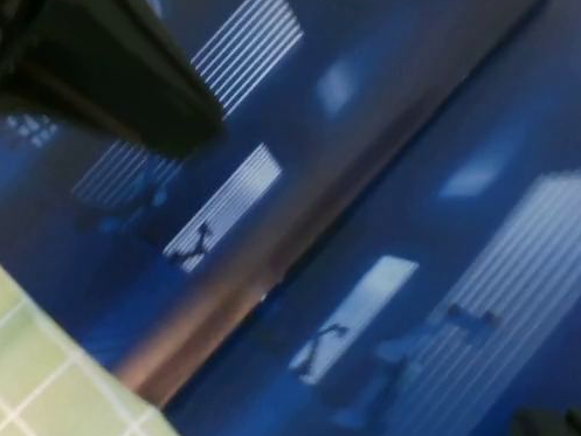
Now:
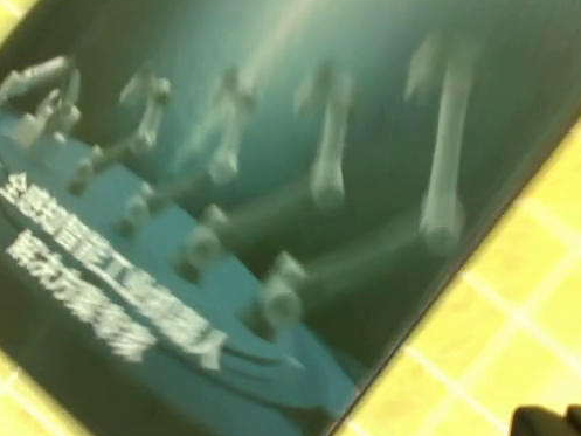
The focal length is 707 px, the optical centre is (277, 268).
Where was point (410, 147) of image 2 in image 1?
out of view
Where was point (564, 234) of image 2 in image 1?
out of view
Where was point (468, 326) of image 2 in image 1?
out of view
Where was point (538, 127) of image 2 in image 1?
out of view
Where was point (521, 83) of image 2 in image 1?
out of view
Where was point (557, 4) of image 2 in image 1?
out of view
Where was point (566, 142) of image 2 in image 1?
out of view
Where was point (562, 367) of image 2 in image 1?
out of view
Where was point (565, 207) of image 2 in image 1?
out of view
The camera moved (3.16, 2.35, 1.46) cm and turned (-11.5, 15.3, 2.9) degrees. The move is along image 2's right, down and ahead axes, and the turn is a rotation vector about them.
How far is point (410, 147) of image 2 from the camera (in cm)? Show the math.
In image 1: out of view, so can't triangulate
Estimated depth ≈ 28.8 cm
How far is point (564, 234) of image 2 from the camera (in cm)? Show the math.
In image 1: out of view, so can't triangulate
Estimated depth ≈ 29.9 cm
